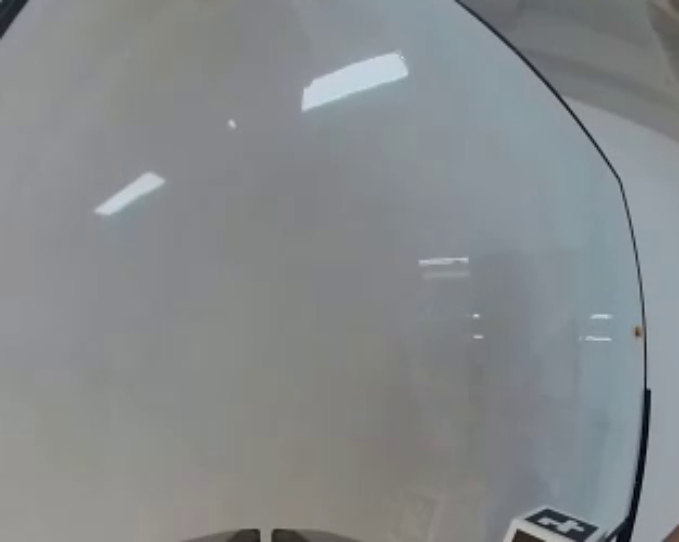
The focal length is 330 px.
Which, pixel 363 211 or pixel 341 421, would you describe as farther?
pixel 363 211

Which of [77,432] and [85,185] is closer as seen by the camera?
[77,432]

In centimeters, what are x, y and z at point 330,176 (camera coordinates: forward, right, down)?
(22.3, -0.5, -6.2)

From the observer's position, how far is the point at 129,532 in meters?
0.10

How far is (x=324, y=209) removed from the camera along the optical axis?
0.21 m

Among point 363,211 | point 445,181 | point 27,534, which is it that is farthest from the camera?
point 445,181

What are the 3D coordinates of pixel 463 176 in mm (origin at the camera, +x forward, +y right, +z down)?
(308, 113, -88)

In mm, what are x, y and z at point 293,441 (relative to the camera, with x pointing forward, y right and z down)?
(160, -23, 92)

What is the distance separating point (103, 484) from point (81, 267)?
0.351ft

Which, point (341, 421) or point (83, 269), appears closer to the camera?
point (83, 269)

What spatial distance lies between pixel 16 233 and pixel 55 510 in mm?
139

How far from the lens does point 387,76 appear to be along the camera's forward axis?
292 mm

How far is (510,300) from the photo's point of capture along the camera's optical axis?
0.31 m

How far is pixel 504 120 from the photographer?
40.5 cm

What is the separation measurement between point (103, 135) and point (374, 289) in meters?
0.18

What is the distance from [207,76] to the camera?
0.20 m

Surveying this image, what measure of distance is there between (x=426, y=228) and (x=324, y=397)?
15.2 centimetres

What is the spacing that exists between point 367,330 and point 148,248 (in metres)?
0.14

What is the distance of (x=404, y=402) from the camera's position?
209mm

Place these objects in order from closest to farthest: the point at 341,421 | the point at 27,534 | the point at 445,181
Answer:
the point at 27,534 → the point at 341,421 → the point at 445,181

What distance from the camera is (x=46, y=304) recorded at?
0.380 ft

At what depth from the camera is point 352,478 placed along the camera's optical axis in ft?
0.57

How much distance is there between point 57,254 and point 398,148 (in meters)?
0.24
